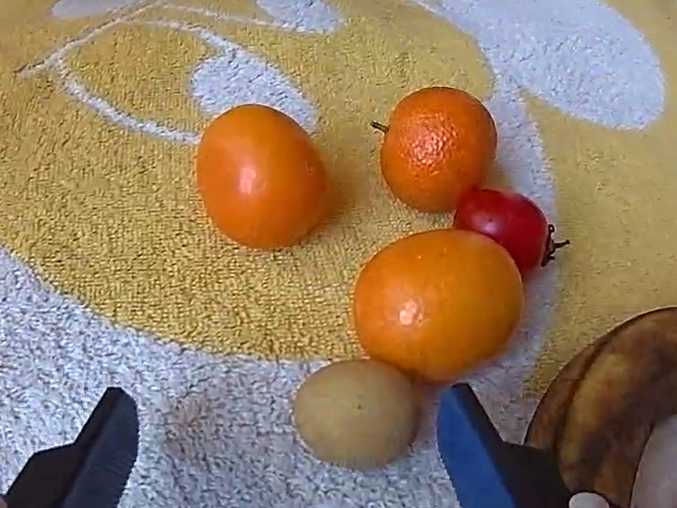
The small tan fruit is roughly 28 mm across.
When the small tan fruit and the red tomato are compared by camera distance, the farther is the red tomato.
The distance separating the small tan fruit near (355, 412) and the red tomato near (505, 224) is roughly 72 mm.
